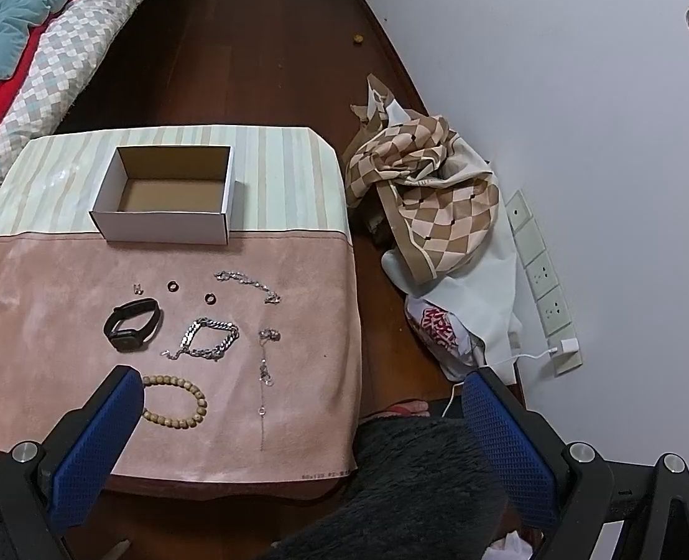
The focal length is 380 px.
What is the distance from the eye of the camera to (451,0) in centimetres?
99.9

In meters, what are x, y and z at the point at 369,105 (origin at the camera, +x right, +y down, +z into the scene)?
(0.083, -0.506, 1.040)

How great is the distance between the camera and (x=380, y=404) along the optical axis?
876 millimetres

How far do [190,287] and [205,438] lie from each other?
190 mm

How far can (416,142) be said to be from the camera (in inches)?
35.07

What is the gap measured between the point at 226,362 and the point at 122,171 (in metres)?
0.328

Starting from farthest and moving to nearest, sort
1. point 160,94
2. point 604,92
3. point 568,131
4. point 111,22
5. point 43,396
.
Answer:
point 160,94 → point 111,22 → point 568,131 → point 604,92 → point 43,396

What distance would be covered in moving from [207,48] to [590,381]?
6.112ft

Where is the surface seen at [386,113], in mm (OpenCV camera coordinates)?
(131, -480, 1041)

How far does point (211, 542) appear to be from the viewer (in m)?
0.653

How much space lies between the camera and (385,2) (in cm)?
154.2

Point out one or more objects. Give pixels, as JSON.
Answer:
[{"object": "thin chain", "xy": [265, 373]}]

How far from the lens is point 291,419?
0.411m

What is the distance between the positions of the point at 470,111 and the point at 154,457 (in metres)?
1.148

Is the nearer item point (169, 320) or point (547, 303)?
point (169, 320)

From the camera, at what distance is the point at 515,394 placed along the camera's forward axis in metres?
0.889

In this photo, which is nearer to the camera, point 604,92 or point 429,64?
point 604,92

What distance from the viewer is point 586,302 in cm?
67.5
